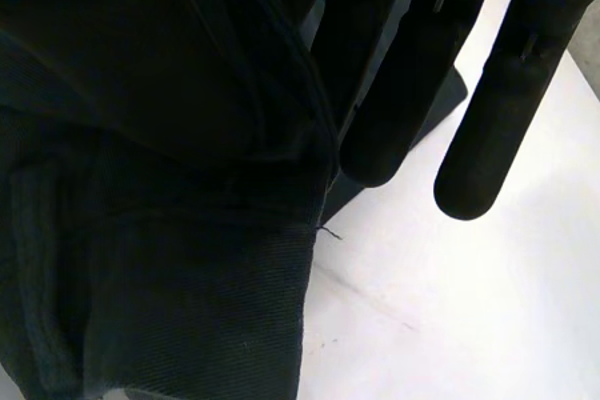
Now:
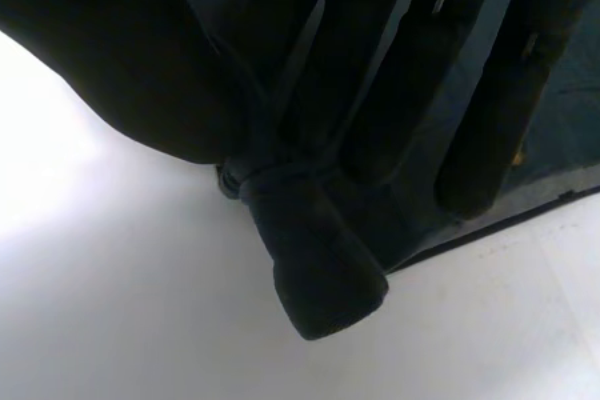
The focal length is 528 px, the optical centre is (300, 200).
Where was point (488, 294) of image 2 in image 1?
out of view
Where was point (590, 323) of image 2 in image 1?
out of view
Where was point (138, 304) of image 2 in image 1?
out of view
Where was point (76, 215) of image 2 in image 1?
out of view
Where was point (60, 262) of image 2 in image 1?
out of view
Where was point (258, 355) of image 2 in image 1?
out of view
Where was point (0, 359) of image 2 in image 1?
out of view
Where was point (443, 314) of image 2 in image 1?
out of view
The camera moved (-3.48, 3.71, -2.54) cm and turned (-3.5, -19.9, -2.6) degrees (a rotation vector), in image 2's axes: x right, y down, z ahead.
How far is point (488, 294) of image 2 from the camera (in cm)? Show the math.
Match in image 1: out of view, so can't triangulate
Depth ≈ 20.8 cm
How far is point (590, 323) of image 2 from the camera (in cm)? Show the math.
Match in image 1: out of view, so can't triangulate
Depth ≈ 21.9 cm
